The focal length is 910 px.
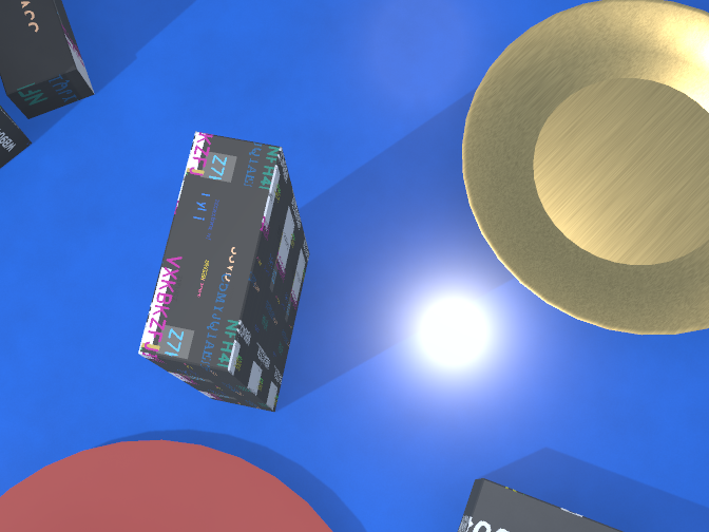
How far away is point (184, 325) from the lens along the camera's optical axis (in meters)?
0.374

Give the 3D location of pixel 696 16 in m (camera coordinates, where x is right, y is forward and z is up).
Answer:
(0.214, 0.578, 0.156)

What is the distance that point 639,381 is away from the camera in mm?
544

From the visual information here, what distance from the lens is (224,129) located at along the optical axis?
1.933 ft

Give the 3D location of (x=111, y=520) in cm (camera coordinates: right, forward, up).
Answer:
(-14.0, 52.2, -14.7)

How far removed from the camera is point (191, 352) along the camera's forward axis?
37.2 centimetres

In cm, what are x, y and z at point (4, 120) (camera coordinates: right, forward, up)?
(-21.3, 54.9, 8.8)

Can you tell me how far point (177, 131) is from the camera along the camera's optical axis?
58.9cm

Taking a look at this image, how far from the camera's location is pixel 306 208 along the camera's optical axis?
1.886 feet

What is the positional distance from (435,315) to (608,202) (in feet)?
0.421

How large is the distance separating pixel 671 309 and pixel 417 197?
6.49 inches

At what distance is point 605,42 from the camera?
585mm

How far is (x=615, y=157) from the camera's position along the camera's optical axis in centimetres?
57.5

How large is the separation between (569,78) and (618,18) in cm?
4.8

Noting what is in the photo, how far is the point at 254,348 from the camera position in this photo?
0.424 meters

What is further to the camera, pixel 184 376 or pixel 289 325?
pixel 289 325

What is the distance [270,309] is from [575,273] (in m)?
0.201

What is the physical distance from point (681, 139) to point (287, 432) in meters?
0.304

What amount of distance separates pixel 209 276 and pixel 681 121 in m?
0.346
